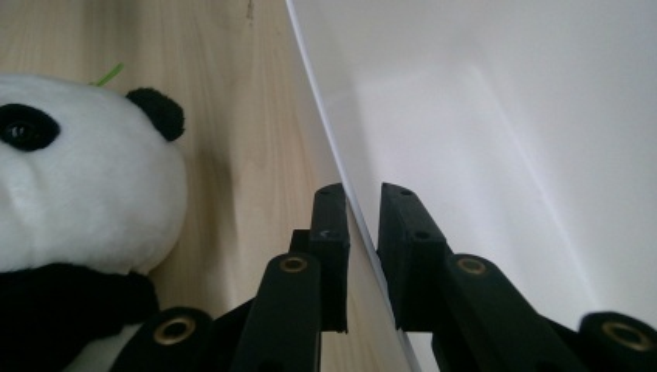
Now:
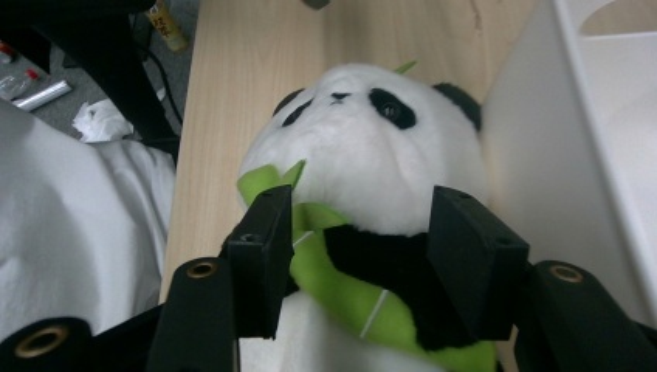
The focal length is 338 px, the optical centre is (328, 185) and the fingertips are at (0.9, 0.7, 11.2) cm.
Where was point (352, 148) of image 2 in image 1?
out of view
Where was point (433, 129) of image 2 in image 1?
[68, 148]
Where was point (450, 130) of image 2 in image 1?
[97, 148]
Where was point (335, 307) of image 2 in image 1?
out of view
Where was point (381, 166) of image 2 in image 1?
out of view
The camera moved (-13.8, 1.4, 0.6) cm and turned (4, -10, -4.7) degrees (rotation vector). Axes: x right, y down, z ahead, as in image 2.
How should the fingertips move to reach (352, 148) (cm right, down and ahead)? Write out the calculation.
In image 1: out of view, so can't triangulate
Depth ~ 14.3 cm
Right of the camera = (x - centre x) * depth / focal length = (352 - 328) * 14.3 / 338 = 1.0 cm
Down from the camera = (y - centre y) * depth / focal length = (148 - 185) * 14.3 / 338 = -1.6 cm
Offset = (right, down, depth) - fingertips = (1.0, -1.6, 14.3) - (0.9, 0.7, 11.2) = (0.1, -2.3, 3.1) cm
Would the fingertips close on that exact spot? no
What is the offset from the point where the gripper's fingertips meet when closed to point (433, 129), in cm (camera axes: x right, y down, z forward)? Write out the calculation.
In image 1: (68, 148)
Lens distortion: small
Corrected for the turn = (68, 148) rotated by (-4, 10, 4.7) degrees = (155, 158)
Shift in x = 155 - 433 = -278 px
Pixels from centre = 155 - 328 = -173 px
Depth = (focal length * move right - pixels from centre * move ahead) / shift = (338 * (-13.8) - (-173) * 0.6) / (-278) = (-4664.4 - (-103.8)) / (-278) = -4560.6 / (-278) = 16.4 cm
Right of the camera = (x - centre x) * depth / focal length = (433 - 328) * 16.4 / 338 = 5.1 cm
Down from the camera = (y - centre y) * depth / focal length = (129 - 185) * 16.4 / 338 = -2.7 cm
Offset = (right, down, depth) - fingertips = (5.1, -2.7, 16.4) - (0.9, 0.7, 11.2) = (4.2, -3.4, 5.2) cm
Would the fingertips close on that exact spot? no
